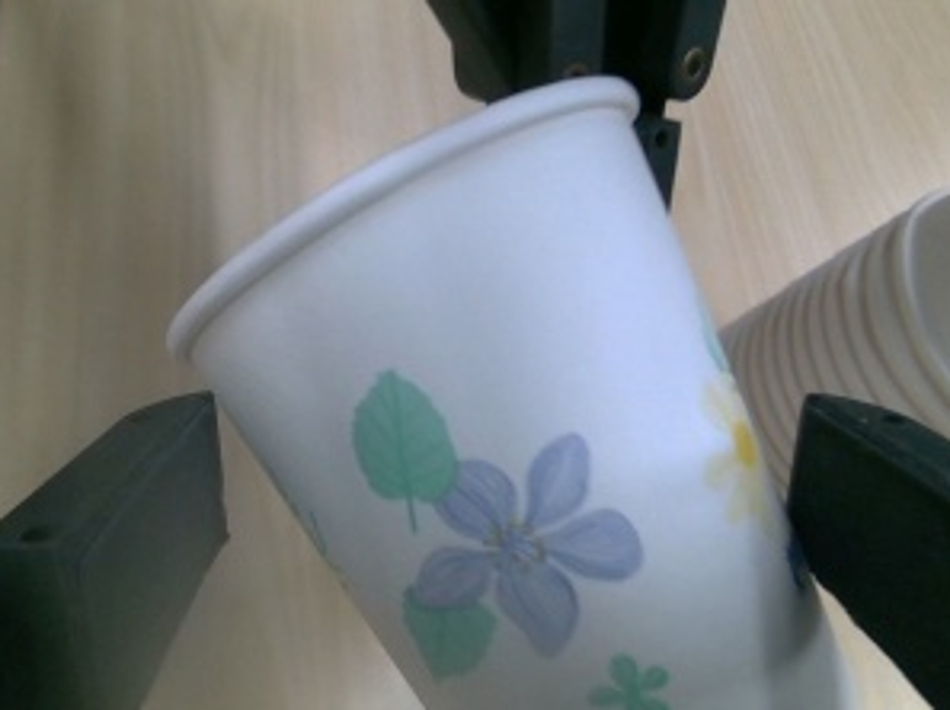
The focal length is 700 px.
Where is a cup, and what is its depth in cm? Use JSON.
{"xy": [452, 343], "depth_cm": 7.0}
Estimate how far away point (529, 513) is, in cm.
7.3
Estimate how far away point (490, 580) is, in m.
0.08
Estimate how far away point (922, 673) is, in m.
0.07
